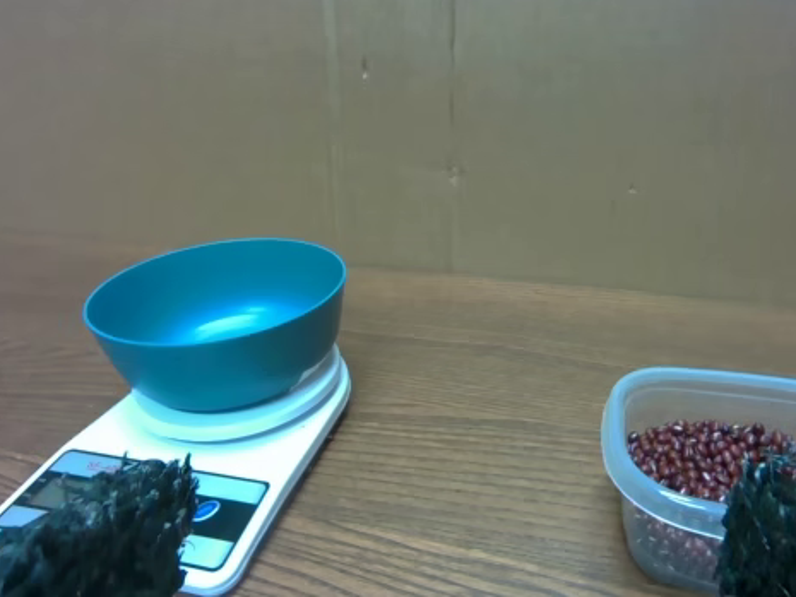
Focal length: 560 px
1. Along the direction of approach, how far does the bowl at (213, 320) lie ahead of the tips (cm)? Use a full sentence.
Only counting the approach direction, the bowl at (213, 320) is forward of the fingertip plane by 31.7 cm.
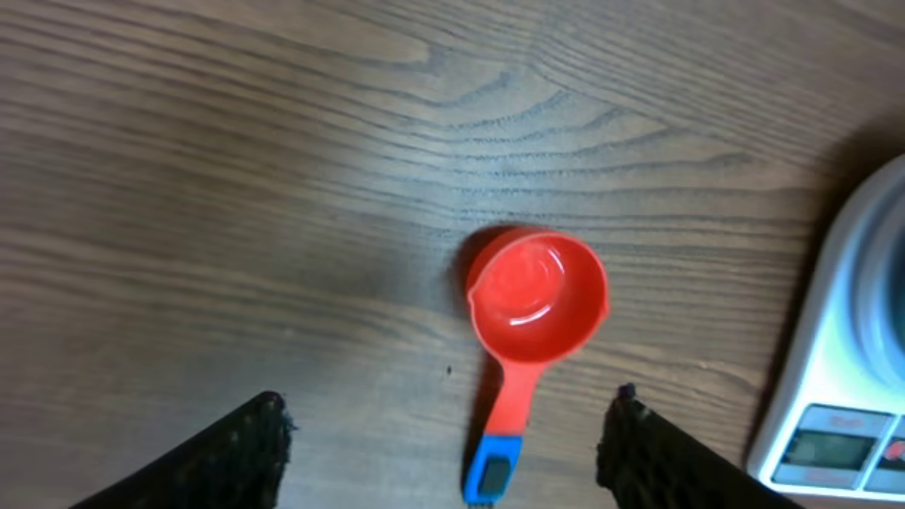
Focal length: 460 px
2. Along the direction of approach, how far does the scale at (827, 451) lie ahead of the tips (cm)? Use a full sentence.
Only counting the approach direction, the scale at (827, 451) is forward of the fingertip plane by 12.2 cm.
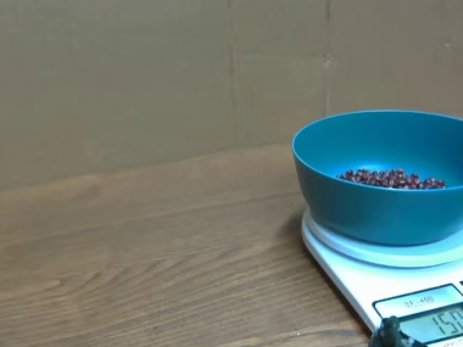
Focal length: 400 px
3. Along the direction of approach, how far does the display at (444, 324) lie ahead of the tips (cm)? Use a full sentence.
Only counting the approach direction, the display at (444, 324) is forward of the fingertip plane by 13.9 cm.
